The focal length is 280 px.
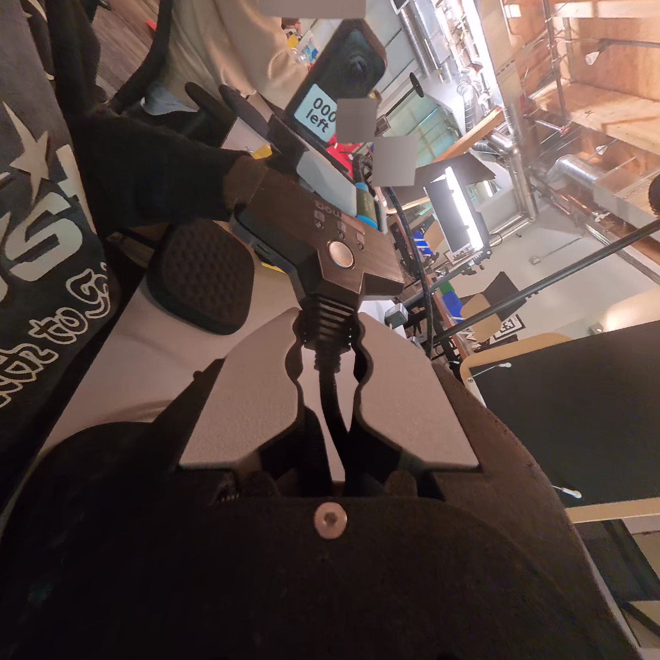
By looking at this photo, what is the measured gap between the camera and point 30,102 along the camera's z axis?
17.8cm

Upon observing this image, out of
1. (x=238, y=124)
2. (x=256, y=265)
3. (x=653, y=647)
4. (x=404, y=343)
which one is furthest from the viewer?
(x=653, y=647)

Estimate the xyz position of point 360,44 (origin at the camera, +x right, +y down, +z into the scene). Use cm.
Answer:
(2.2, -21.0, 20.4)

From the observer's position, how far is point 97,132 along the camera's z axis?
0.854 ft

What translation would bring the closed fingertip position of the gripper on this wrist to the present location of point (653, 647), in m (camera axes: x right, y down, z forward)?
(3.933, 3.858, 3.217)

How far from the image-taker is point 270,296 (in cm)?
46.1

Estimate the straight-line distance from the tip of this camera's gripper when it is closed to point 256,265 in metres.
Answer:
0.372

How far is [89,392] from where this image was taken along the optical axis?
0.700ft

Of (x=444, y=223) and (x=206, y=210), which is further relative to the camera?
(x=444, y=223)

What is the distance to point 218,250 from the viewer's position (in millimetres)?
385

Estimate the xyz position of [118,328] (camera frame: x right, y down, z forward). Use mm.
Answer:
(-193, -1, 253)

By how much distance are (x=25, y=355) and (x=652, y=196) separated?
2281mm

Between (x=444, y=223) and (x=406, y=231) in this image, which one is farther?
(x=444, y=223)

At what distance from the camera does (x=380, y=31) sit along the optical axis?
183.99 inches

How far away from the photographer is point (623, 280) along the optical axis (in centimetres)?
400.9

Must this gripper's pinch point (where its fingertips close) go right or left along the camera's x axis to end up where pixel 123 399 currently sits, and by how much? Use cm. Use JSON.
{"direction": "left", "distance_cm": 17.0}

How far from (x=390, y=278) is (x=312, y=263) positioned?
49 millimetres

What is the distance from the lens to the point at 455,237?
88.3 centimetres

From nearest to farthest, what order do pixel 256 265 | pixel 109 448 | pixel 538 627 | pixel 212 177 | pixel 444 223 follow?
pixel 538 627 → pixel 109 448 → pixel 212 177 → pixel 256 265 → pixel 444 223

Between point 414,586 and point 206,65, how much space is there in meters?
1.135

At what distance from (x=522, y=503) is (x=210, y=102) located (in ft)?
3.524

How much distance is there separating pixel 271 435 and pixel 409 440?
0.112ft

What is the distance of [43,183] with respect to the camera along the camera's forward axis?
0.664 ft

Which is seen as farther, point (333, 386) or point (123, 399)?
point (123, 399)

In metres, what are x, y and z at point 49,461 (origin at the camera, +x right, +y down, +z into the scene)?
(-0.174, 0.082, 0.172)

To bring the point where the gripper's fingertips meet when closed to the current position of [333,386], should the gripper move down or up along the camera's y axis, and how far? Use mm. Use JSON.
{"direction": "down", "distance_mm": 33}

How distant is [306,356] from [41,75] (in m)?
0.379
